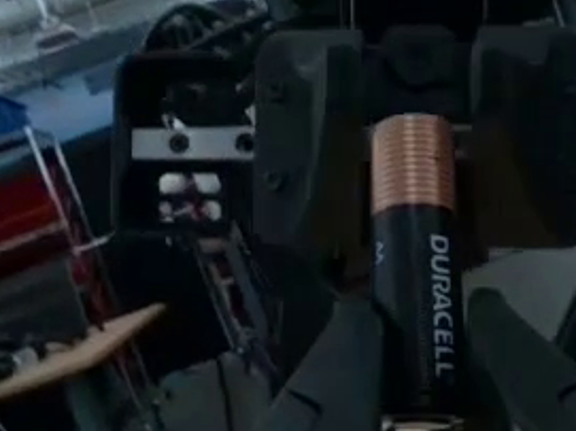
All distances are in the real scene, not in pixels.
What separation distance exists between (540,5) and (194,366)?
3413 mm

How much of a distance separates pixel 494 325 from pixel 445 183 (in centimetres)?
2.6

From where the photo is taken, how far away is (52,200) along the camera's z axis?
10.989 ft

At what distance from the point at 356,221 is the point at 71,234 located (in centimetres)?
332.7

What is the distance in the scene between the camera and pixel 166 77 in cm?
21.9

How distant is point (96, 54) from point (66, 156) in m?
0.901

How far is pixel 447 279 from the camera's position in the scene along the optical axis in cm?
9.7

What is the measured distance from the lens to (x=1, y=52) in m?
4.268

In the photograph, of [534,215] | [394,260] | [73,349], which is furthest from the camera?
[73,349]

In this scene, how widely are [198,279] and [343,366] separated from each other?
11.063 feet

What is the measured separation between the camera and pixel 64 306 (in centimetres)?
298.9

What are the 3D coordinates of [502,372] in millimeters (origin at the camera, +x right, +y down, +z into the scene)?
(24, 18, 76)

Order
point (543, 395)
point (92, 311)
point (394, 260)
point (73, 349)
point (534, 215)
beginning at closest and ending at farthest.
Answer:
point (543, 395) → point (394, 260) → point (534, 215) → point (73, 349) → point (92, 311)

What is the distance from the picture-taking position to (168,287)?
341.2 centimetres

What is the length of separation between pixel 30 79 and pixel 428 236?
15.018ft

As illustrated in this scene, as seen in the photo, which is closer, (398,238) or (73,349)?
(398,238)

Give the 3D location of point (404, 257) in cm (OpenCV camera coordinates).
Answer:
(1.7, 0.6, 9.9)

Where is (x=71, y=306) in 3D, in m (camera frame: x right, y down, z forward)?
(-0.921, 0.390, 2.986)

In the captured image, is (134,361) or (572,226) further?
(134,361)

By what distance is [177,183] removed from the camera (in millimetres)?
218

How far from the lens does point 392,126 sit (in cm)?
11.1

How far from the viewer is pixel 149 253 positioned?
3414 mm
